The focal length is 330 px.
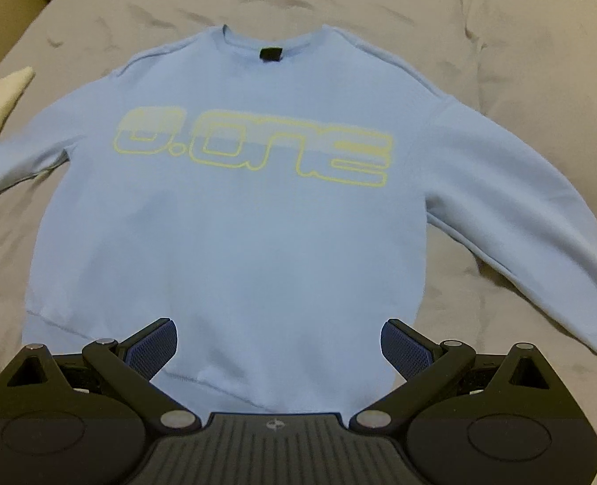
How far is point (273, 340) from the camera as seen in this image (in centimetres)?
28.5

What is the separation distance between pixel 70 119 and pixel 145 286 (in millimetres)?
332

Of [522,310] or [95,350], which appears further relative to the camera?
[522,310]

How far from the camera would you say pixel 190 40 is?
0.439 meters

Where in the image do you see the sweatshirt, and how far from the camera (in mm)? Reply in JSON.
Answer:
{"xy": [235, 235], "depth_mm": 327}

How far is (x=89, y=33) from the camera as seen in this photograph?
0.499 metres

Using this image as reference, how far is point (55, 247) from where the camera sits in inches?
13.19

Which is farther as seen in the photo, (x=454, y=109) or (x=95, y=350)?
(x=454, y=109)

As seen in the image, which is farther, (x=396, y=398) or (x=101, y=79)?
(x=101, y=79)

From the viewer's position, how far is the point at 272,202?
33.8 centimetres

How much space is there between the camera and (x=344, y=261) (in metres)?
0.312

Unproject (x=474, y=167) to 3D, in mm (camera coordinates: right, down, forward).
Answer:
(205, -87, 335)

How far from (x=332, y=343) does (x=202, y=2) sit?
61.4 centimetres

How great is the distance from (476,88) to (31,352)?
522 millimetres

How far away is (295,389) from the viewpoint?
264 mm

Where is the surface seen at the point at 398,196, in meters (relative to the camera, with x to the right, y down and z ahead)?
(0.104, -0.048, 0.331)

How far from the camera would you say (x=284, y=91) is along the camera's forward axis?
0.393 metres

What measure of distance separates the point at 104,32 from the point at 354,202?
0.624m
